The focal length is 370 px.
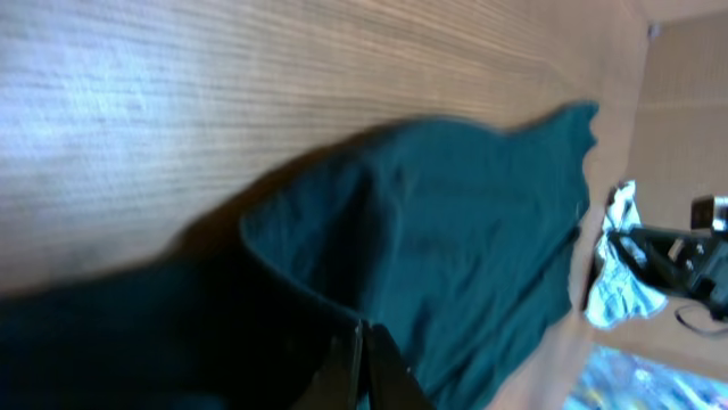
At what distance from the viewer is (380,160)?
188 millimetres

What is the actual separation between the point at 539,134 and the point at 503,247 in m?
0.123

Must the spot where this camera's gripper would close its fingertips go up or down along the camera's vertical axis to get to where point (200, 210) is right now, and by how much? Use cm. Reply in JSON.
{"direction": "up", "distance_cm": 3.2}

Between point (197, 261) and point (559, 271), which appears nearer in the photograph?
point (197, 261)

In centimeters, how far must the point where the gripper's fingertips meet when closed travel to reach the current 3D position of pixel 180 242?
7.5

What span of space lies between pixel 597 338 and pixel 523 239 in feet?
2.060

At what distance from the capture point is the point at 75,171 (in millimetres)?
103

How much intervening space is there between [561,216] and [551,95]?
16.0cm

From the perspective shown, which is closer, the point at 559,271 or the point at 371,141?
the point at 371,141

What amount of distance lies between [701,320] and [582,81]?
592mm

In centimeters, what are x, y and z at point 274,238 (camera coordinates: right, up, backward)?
(-3.8, -1.4, -15.3)

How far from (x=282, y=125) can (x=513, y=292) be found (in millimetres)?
324

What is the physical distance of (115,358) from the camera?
0.118m

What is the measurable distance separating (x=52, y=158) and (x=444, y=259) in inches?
8.74

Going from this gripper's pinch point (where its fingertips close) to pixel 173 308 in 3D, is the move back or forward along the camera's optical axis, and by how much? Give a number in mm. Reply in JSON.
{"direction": "forward", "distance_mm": 34}

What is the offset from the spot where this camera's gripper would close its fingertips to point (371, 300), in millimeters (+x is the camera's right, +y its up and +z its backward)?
(4, -16, -99)

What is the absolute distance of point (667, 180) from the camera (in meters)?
0.760

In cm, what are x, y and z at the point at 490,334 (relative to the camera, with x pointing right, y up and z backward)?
(11.8, -12.1, -34.8)

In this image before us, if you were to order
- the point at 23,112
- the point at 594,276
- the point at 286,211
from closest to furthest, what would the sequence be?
the point at 23,112 < the point at 286,211 < the point at 594,276

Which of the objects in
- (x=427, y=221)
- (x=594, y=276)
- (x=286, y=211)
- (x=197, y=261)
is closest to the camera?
(x=197, y=261)

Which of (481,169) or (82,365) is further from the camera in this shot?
(481,169)

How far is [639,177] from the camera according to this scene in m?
0.787

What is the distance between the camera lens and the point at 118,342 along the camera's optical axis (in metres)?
0.118

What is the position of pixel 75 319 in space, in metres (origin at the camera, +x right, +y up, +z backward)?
(-0.086, -0.034, -0.109)

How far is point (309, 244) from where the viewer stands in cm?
16.8

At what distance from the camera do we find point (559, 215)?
1.481 ft

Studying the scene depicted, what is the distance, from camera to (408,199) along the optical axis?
219mm
